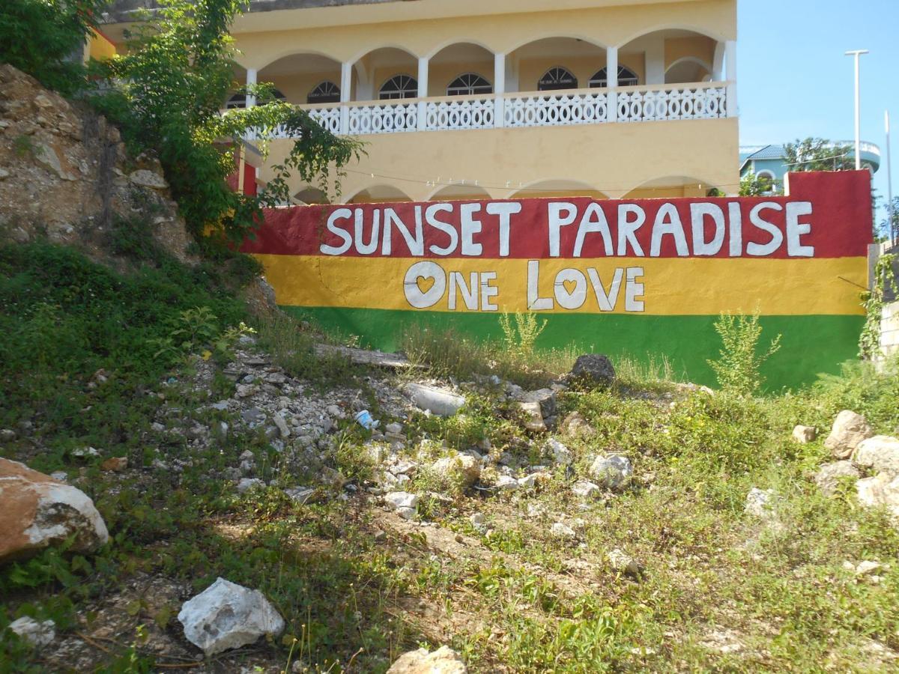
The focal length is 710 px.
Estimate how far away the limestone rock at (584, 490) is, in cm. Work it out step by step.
Endpoints: (571, 489), (600, 489)
Physical span ≈ 18.9 cm
Span in pixels = 600 - 571 = 29 px
Distance = focal length · physical span / span in pixels = 710 · 18.9 / 29 = 462.7 cm
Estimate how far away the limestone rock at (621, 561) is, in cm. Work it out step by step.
Endpoints: (607, 553), (640, 576)
Physical span ≈ 21.2 cm
Span in pixels = √((640 - 607)² + (576 - 553)²) = 40 px
Distance = focal length · physical span / span in pixels = 710 · 21.2 / 40 = 376.3 cm
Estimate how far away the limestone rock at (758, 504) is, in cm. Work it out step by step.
Endpoints: (758, 488), (758, 517)
Physical span ≈ 17.9 cm
Span in pixels = 517 - 488 = 29 px
Distance = focal length · physical span / span in pixels = 710 · 17.9 / 29 = 438.2 cm
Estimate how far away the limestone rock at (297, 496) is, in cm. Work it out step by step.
Endpoints: (284, 491), (314, 492)
Physical span ≈ 17.5 cm
Span in pixels = √((314 - 284)² + (492 - 491)²) = 30 px
Distance = focal length · physical span / span in pixels = 710 · 17.5 / 30 = 414.2 cm
